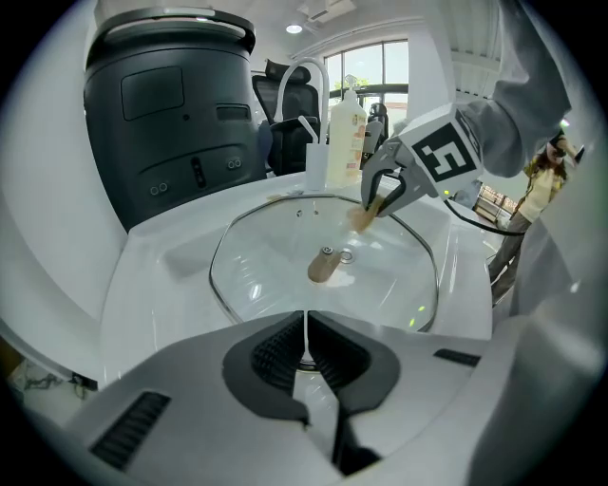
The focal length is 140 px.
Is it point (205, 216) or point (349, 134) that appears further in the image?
point (349, 134)

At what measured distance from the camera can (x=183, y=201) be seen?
0.328 meters

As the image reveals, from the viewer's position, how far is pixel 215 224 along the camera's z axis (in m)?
0.235

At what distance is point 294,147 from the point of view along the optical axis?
626 millimetres

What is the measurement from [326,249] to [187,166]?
16.57 inches

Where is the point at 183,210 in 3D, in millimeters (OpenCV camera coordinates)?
(-249, -66, 241)

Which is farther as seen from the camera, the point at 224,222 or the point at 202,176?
the point at 202,176

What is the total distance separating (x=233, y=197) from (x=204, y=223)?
9.3cm

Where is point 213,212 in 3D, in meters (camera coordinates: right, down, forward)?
(-0.187, -0.061, 0.262)

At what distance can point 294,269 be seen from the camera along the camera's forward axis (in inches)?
8.80

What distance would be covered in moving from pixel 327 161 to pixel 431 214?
320 mm

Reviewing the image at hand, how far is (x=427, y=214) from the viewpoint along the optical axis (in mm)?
322

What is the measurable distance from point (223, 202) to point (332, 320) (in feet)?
1.016

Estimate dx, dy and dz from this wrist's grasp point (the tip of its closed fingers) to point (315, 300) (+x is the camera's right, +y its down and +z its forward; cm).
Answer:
(0.7, 2.0, 6.1)

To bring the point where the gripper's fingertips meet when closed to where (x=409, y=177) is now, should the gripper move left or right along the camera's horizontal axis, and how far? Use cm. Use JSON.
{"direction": "right", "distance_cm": 14.2}

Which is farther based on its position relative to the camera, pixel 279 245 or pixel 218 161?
pixel 218 161

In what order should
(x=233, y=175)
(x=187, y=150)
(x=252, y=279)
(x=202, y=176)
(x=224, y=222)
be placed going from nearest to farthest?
(x=252, y=279), (x=224, y=222), (x=187, y=150), (x=202, y=176), (x=233, y=175)

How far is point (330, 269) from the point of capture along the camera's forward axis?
8.33 inches

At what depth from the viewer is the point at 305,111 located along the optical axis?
31.54 inches

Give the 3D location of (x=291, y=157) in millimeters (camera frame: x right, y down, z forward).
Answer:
(-63, -413, 634)

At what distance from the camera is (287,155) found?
0.620 m

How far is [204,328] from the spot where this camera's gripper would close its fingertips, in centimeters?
12.8

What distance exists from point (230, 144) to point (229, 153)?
0.027 meters

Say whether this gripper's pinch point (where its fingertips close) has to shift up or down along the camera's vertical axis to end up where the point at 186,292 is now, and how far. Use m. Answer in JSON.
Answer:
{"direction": "down", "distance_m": 0.024}

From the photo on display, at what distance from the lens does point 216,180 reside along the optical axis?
0.379 metres

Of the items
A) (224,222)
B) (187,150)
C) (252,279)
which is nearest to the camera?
(252,279)

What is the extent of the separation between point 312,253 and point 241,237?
13.5cm
